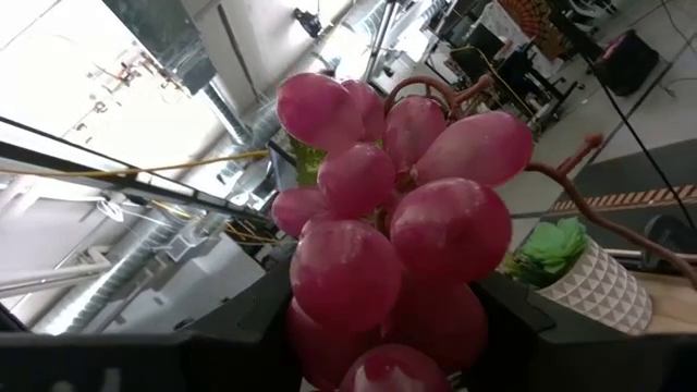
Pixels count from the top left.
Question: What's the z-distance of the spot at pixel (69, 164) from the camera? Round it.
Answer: Somewhere near 6 ft.

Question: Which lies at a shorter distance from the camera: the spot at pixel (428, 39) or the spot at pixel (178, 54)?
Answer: Closer: the spot at pixel (178, 54)

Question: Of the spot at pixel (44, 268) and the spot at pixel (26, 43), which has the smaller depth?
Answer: It looks like the spot at pixel (26, 43) is nearer.

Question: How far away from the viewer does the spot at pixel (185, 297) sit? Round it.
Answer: 16 ft from the camera.

